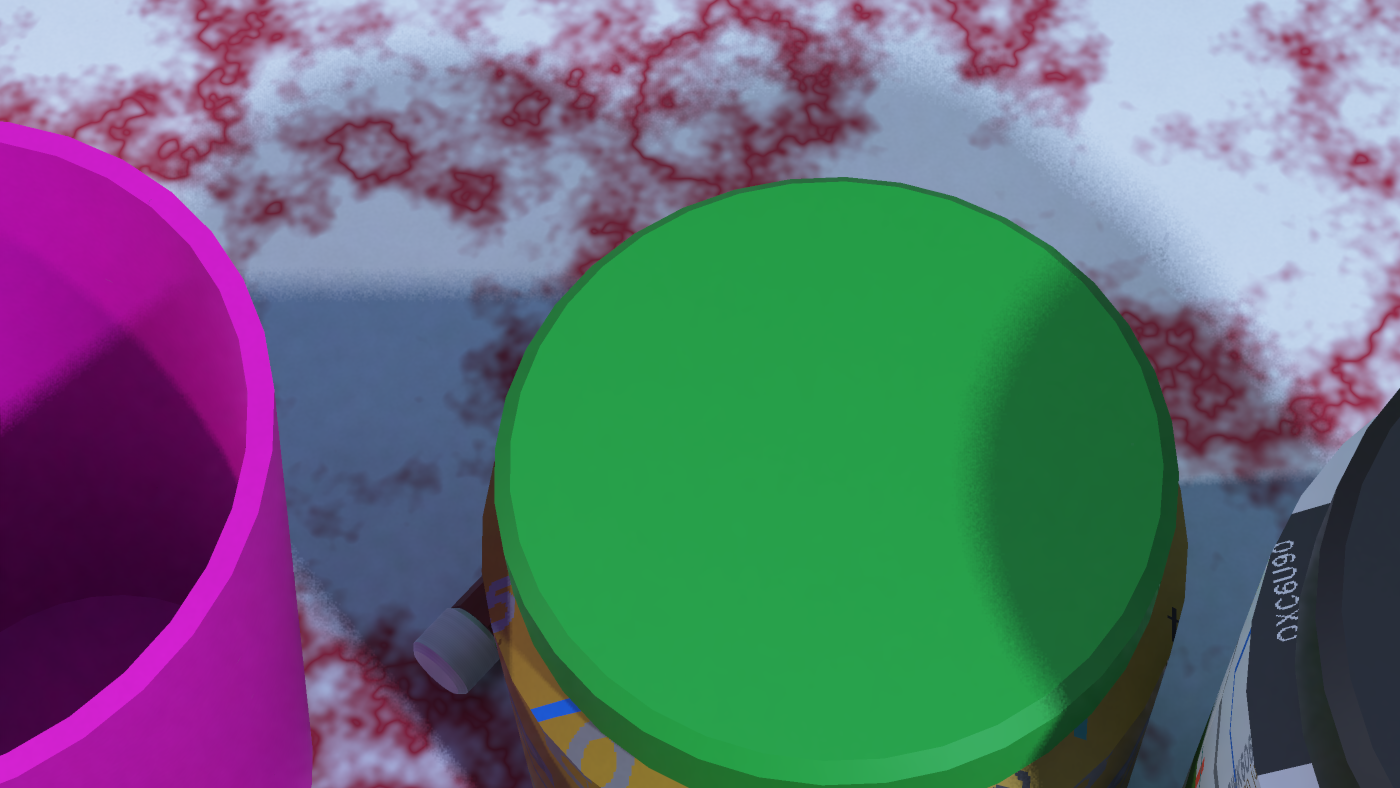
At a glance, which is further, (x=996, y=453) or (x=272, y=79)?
(x=272, y=79)

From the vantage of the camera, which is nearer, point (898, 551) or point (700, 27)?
point (898, 551)

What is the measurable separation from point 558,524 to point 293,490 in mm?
123

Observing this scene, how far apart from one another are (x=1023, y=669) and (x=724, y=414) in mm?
46

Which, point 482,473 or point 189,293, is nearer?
point 189,293

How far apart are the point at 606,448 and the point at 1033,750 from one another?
0.059m

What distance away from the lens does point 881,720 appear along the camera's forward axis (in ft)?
0.896

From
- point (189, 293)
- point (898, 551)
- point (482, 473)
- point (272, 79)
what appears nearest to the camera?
point (898, 551)

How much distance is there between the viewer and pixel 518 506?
287 millimetres

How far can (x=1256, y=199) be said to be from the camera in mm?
419

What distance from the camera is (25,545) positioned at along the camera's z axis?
37.3 cm

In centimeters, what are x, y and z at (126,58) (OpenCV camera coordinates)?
(-10.0, -5.8, 44.1)

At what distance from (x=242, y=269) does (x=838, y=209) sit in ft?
0.481

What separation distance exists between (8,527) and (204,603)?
0.106 metres

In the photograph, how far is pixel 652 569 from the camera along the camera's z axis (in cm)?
28.3

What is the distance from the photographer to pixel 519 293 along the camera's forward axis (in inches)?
16.34

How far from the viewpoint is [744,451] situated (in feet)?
0.950

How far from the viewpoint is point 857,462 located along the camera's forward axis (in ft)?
0.946

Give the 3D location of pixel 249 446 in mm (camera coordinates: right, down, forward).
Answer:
(-50, 6, 282)

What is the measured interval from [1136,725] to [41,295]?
5.84 inches

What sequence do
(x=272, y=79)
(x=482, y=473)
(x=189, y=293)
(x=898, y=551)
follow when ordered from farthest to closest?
(x=272, y=79)
(x=482, y=473)
(x=189, y=293)
(x=898, y=551)

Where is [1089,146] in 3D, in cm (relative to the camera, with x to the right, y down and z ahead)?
(6.5, -4.1, 42.5)

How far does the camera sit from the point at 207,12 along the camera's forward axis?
17.53 inches
